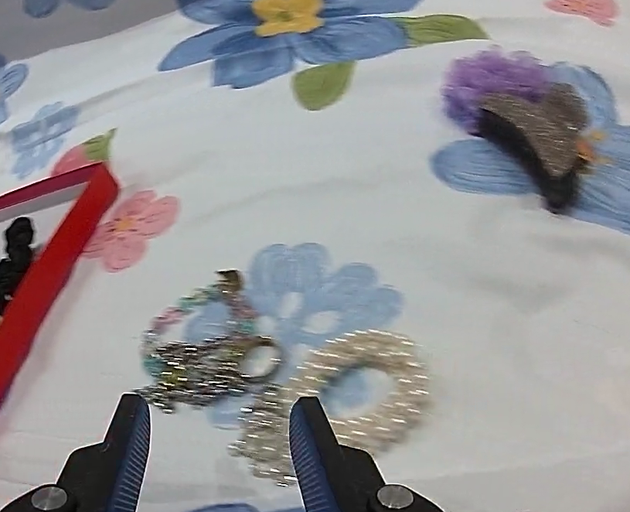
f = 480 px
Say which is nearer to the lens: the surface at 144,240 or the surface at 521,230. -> surface at 521,230
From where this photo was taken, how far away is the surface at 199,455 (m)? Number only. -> 0.195
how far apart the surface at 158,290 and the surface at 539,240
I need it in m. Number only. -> 0.217
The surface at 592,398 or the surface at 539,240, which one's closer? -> surface at 592,398
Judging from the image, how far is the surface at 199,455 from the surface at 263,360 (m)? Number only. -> 0.055
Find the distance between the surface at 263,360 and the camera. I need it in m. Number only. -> 0.224
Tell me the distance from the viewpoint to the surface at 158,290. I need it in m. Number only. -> 0.274
